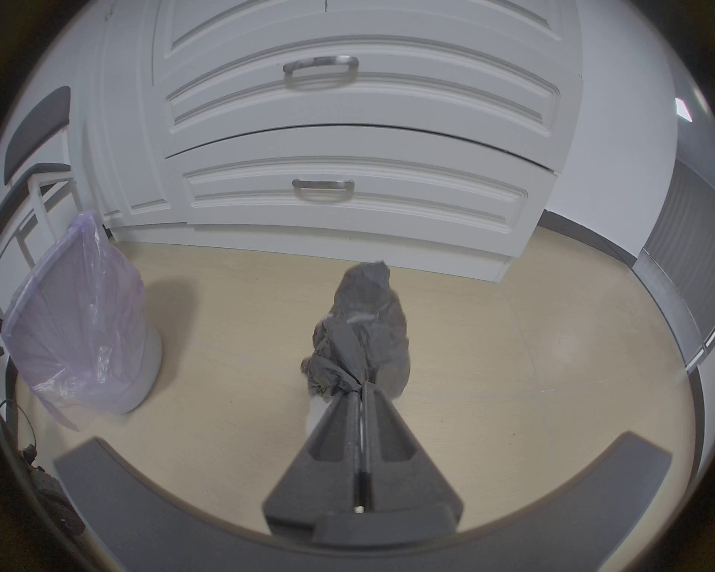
more distant of the spot at pixel (437, 454) / the spot at pixel (216, 221): The spot at pixel (216, 221)
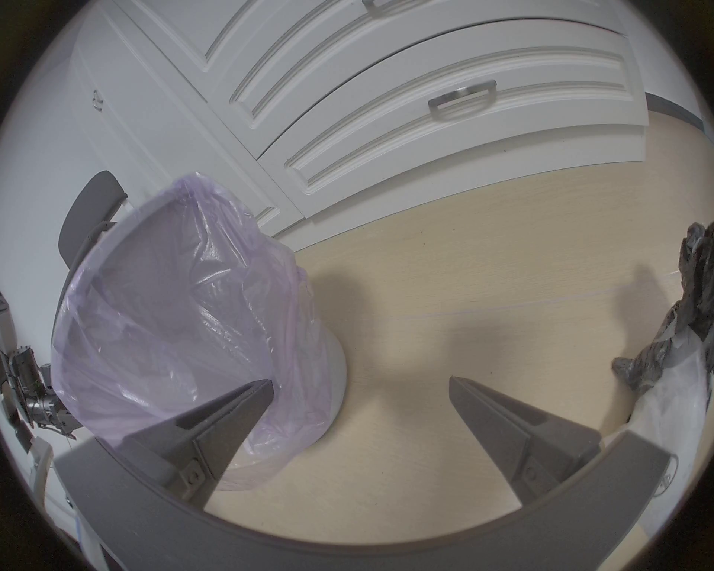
more distant of the spot at pixel (387, 371) / the spot at pixel (488, 229): The spot at pixel (488, 229)
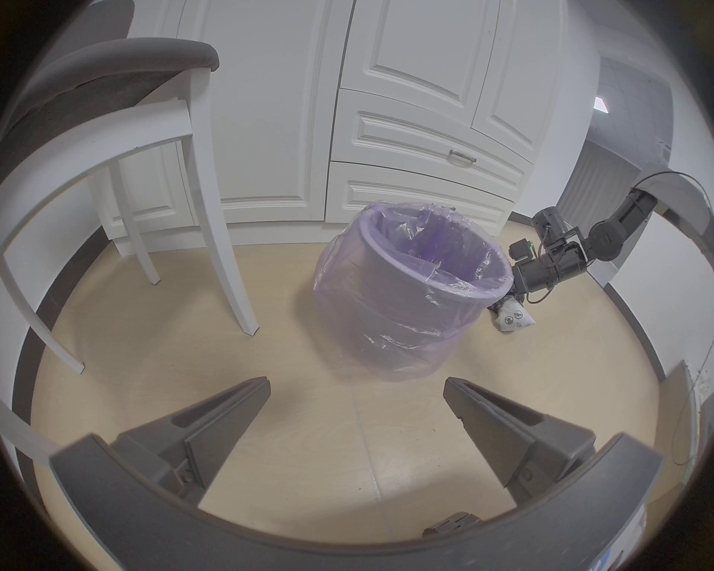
more distant of the spot at pixel (188, 241) / the spot at pixel (220, 259): The spot at pixel (188, 241)
